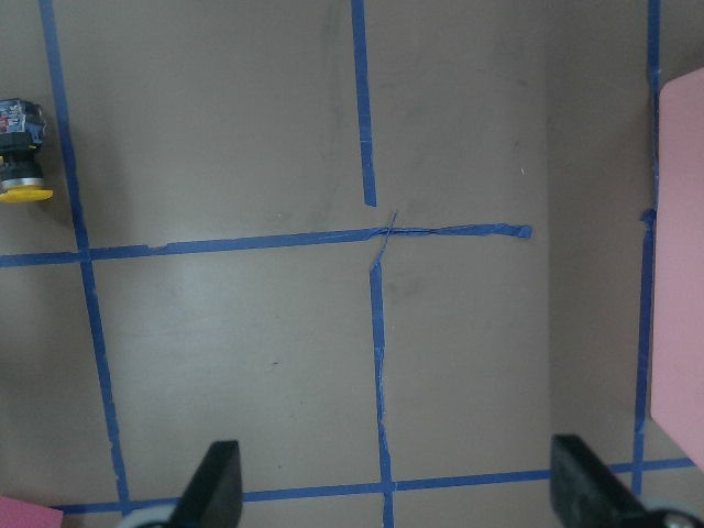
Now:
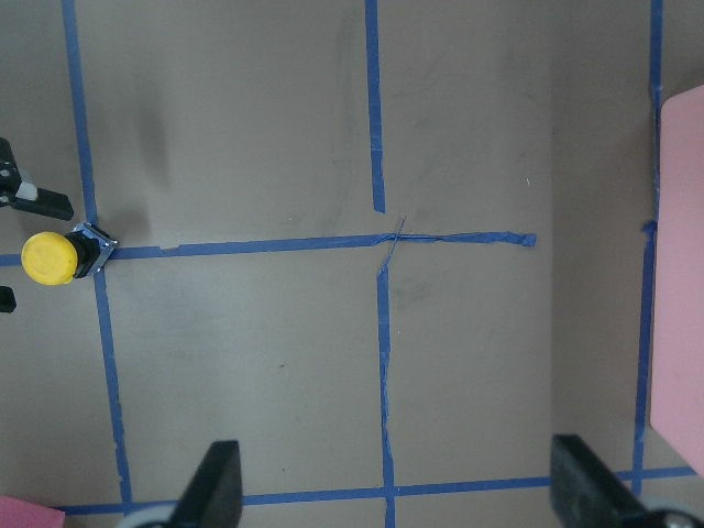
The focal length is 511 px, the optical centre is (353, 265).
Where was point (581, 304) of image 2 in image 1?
[579, 295]
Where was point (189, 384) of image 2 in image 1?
[182, 383]
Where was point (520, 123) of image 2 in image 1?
[514, 111]
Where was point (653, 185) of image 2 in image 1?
[652, 172]
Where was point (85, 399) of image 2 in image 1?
[78, 400]
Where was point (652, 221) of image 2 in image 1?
[652, 210]
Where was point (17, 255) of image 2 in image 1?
[9, 257]
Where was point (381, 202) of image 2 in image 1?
[371, 196]
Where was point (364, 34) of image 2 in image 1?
[351, 22]
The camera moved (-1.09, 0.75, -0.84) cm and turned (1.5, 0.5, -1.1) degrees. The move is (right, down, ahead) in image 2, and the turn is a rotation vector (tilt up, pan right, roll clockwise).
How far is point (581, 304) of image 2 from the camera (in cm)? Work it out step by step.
Match in image 1: (579, 295)
Lens distortion: small
Corrected for the turn = (579, 295) rotated by (-1.5, -0.5, 1.1) degrees = (573, 313)
Shift in y = 313 - 304 = 9 px, too small to triangulate
Estimated depth ≈ 45.4 cm
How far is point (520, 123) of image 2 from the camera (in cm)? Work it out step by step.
Match in image 1: (514, 111)
Lens distortion: small
Corrected for the turn = (514, 111) rotated by (-1.5, -0.5, 1.1) degrees = (511, 129)
Shift in x = 511 - 520 = -9 px, too small to triangulate
Estimated depth ≈ 42.7 cm
